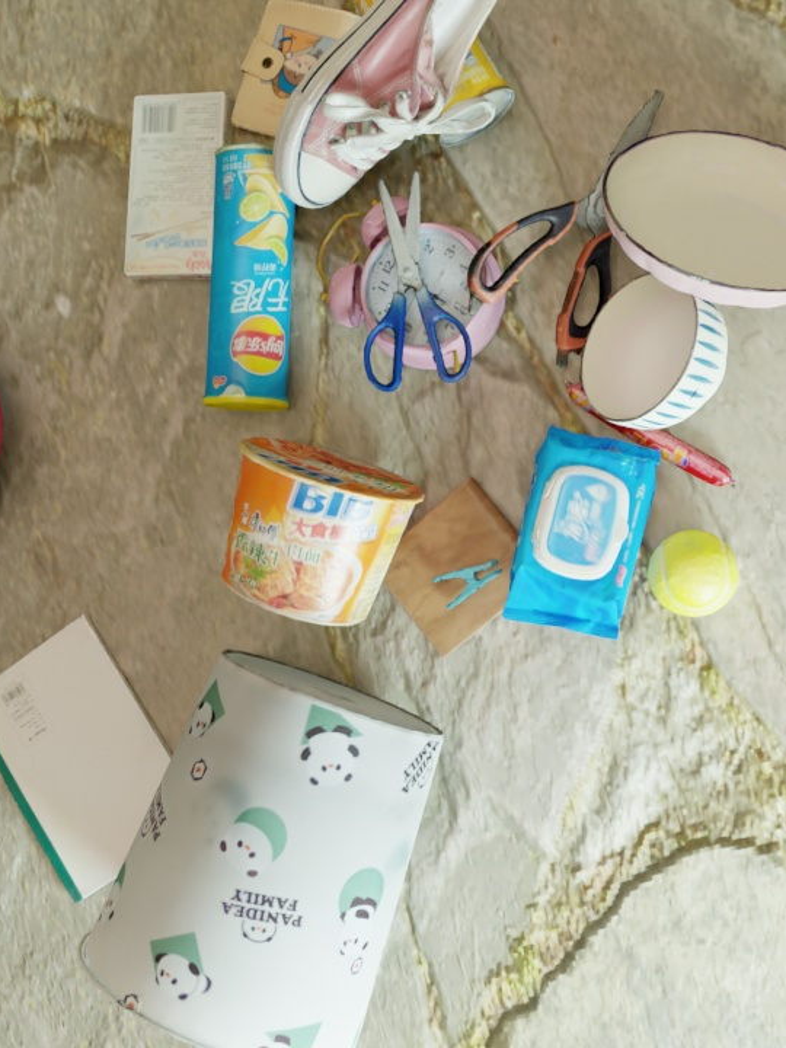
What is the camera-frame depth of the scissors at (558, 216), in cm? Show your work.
Edge pixels: (658, 90), (498, 296)
Actual span across the view ≈ 20.0 cm
Apparent span = √((658 - 498)² + (296 - 90)²) = 261 px
Focal length ≈ 1340 px
Depth = focal length × actual span / apparent span = 1340 × 20.0 / 261 = 102.7 cm
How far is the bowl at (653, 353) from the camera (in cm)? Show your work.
Edge pixels: (651, 275), (651, 430)
Actual span across the view ≈ 11.6 cm
Apparent span = 430 - 275 = 155 px
Depth = focal length × actual span / apparent span = 1340 × 11.6 / 155 = 100.3 cm
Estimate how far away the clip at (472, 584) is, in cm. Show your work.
Edge pixels: (445, 607), (499, 560)
Actual span across the view ≈ 5.7 cm
Apparent span = √((499 - 445)² + (607 - 560)²) = 72 px
Depth = focal length × actual span / apparent span = 1340 × 5.7 / 72 = 106.1 cm
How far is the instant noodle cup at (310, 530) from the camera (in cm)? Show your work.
Edge pixels: (242, 440), (420, 503)
Actual span across the view ≈ 14.9 cm
Apparent span = √((420 - 242)² + (503 - 440)²) = 189 px
Depth = focal length × actual span / apparent span = 1340 × 14.9 / 189 = 105.6 cm
